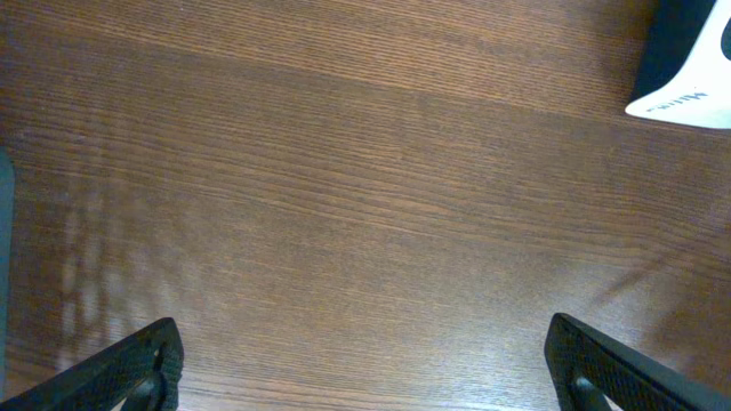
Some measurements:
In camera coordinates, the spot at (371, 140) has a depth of 0.28 m.
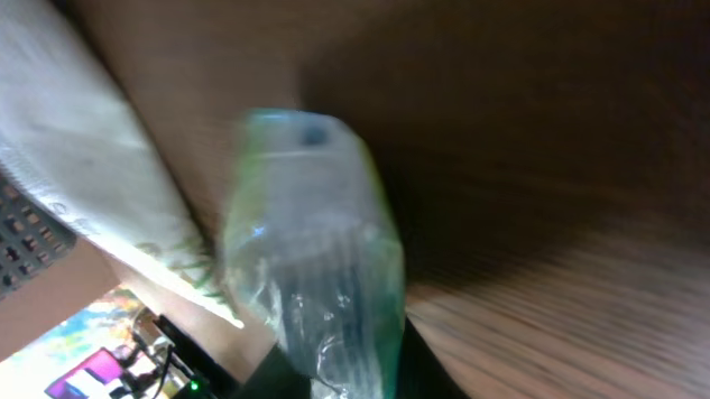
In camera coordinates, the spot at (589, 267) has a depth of 0.06 m.
